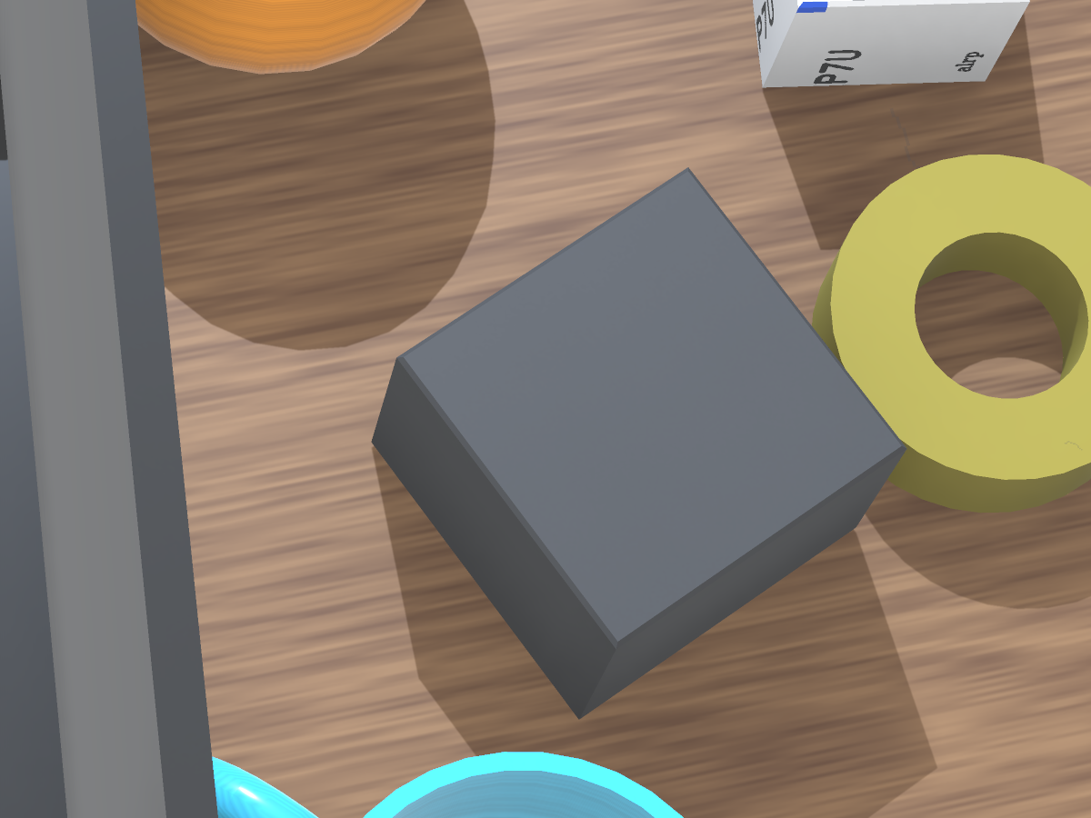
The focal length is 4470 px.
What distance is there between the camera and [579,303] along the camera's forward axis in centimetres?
76.5

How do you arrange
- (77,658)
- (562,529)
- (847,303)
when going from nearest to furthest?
(77,658) → (562,529) → (847,303)

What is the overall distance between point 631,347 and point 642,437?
16 mm

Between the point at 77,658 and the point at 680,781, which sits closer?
the point at 77,658

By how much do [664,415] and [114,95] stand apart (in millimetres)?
202

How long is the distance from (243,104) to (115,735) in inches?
8.44

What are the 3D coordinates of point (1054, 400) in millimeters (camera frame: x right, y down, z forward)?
(91, -2, 800)

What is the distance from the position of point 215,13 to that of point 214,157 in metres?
0.045

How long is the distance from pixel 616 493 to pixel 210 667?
0.082 m

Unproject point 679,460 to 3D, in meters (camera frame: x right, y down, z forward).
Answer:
(0.023, 0.009, 0.758)

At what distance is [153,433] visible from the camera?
22.16 inches

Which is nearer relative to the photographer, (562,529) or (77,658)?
(77,658)

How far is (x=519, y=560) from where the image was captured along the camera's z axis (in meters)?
0.763

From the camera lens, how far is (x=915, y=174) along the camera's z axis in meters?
0.811

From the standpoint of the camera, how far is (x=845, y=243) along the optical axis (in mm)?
804

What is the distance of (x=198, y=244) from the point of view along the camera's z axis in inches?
31.81

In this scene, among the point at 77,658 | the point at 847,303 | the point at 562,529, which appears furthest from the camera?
the point at 847,303

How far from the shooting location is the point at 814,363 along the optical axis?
767mm

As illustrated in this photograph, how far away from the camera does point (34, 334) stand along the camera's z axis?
0.762 meters

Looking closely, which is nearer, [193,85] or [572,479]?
[572,479]

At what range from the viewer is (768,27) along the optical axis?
0.825 m

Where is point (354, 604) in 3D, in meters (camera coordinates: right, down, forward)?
(-0.034, 0.035, 0.789)

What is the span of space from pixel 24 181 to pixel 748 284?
0.125 m
